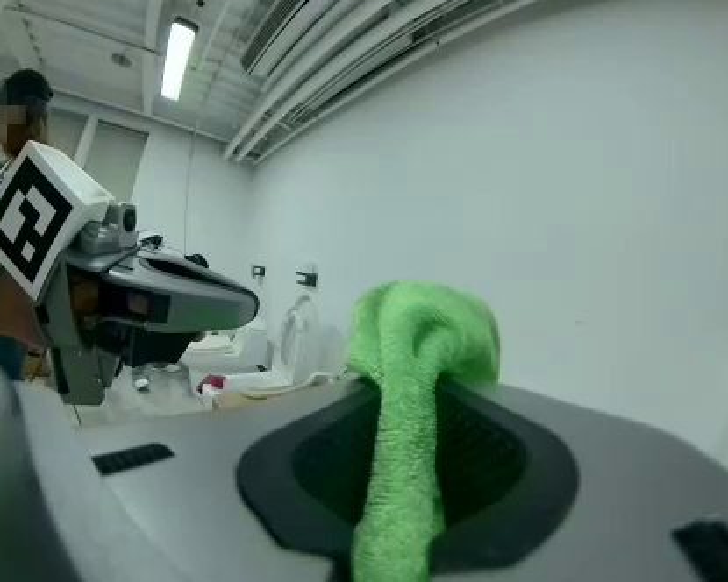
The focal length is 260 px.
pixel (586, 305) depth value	67.1 centimetres
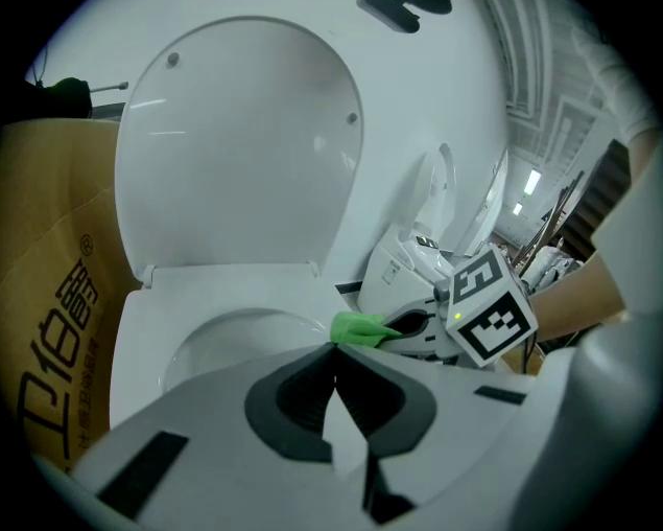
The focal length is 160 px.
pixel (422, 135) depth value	54.6 centimetres
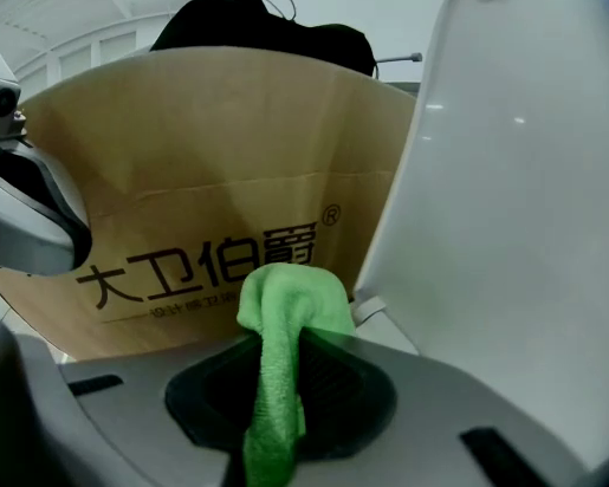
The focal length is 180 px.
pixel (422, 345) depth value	13.3 centimetres
